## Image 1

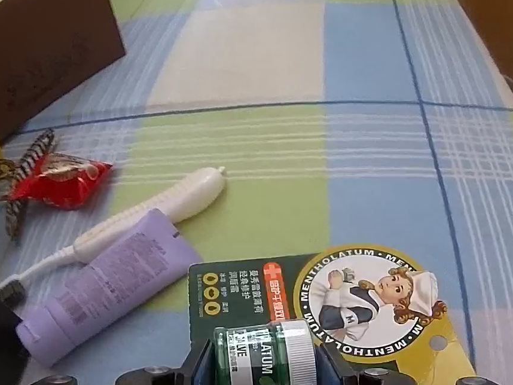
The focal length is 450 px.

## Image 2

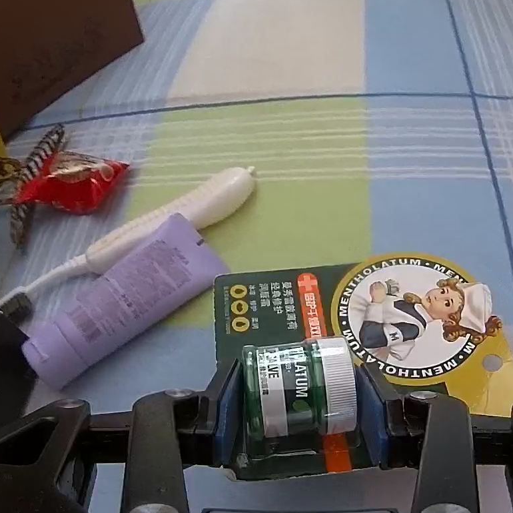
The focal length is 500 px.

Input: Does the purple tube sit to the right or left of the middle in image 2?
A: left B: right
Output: A
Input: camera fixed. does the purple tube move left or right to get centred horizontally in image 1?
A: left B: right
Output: B
